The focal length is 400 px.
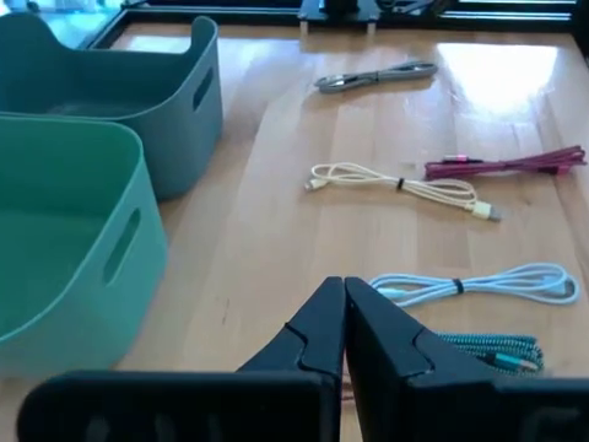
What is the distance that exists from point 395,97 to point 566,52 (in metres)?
0.279

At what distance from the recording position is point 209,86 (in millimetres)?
416

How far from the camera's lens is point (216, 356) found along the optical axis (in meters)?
0.320

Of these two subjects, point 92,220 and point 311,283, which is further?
point 92,220

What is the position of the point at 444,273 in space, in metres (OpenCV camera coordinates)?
(0.136, 0.047, 0.354)

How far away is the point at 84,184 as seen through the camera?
1.227ft

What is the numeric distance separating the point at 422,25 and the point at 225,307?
21.37 inches

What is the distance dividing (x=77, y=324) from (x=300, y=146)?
30.6cm

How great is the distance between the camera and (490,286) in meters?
0.336

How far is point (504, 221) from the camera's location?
38.5 centimetres

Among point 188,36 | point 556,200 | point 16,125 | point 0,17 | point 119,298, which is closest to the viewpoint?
point 119,298

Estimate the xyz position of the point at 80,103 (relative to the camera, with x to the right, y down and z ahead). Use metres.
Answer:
(-0.283, -0.155, 0.529)

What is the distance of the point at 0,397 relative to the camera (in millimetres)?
308

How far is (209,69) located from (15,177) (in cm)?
21.3

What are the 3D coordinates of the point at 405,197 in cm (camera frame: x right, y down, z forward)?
(11.6, -2.5, 41.3)

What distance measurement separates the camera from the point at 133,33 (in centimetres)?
67.7

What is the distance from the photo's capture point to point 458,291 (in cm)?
33.7

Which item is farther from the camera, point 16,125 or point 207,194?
point 207,194

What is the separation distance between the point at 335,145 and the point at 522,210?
8.31 inches

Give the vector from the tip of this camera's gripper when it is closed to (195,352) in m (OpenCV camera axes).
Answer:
(-0.093, 0.087, 0.214)

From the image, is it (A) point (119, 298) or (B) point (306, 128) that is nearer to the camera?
(A) point (119, 298)

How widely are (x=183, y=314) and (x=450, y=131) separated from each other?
363mm

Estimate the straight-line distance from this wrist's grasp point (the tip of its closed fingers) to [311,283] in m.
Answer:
0.250

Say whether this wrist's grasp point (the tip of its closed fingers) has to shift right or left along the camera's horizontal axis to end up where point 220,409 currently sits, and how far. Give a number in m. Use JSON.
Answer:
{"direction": "left", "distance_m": 0.019}

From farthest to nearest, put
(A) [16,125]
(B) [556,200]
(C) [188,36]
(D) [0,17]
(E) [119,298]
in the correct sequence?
(C) [188,36] → (D) [0,17] → (B) [556,200] → (A) [16,125] → (E) [119,298]

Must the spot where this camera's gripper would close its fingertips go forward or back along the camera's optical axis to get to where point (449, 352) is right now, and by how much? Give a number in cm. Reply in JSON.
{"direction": "back", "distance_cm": 4.5}

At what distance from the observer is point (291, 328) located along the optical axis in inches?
2.91
